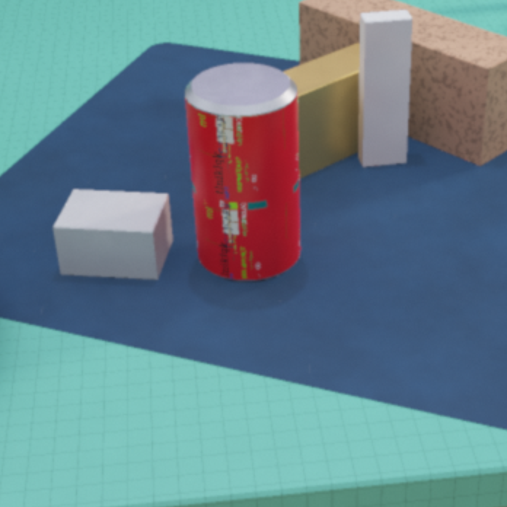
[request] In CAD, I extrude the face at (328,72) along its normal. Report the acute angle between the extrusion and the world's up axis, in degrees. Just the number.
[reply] 0
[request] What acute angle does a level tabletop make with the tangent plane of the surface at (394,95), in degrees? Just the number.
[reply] 90
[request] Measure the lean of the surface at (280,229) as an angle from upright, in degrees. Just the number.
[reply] 0
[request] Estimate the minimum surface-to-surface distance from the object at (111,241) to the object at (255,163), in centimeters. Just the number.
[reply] 2
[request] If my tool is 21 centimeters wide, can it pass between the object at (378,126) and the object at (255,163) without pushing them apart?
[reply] No
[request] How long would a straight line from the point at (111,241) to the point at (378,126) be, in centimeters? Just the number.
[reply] 22
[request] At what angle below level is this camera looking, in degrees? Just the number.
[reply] 33
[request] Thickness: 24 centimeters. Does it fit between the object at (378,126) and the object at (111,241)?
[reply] No
